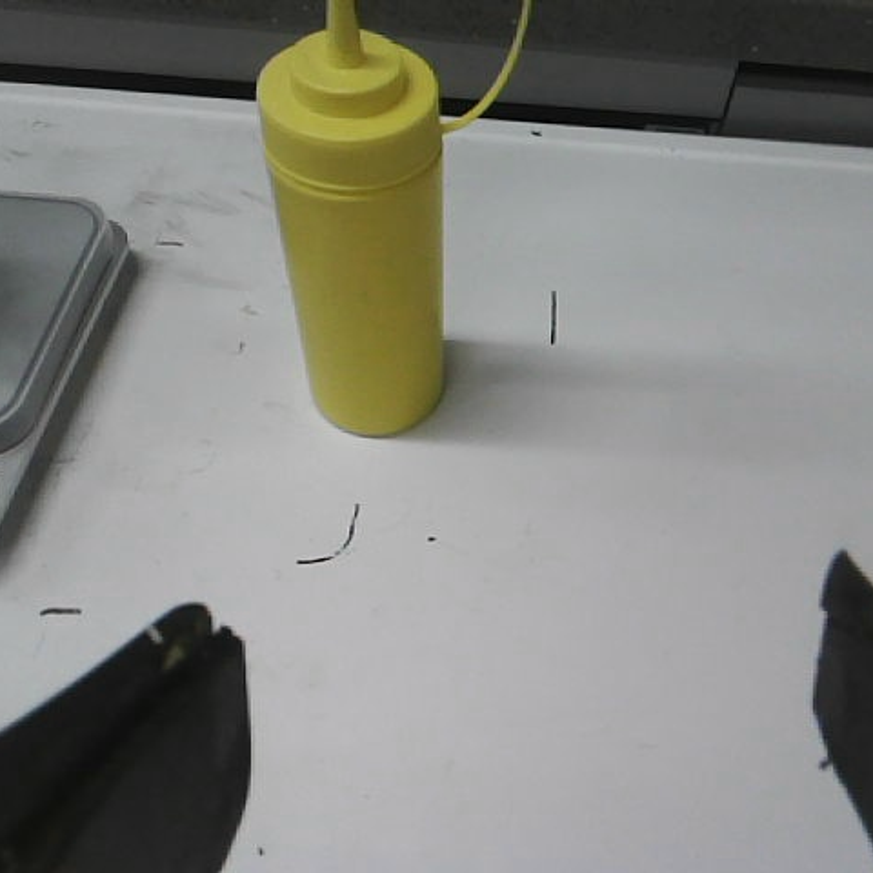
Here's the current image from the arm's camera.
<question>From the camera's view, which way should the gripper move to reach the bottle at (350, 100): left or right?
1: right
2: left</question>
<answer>2</answer>
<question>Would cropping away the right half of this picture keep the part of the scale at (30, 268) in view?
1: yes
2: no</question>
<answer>1</answer>
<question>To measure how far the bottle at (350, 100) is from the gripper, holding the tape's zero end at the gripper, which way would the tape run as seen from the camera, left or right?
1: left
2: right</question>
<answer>1</answer>
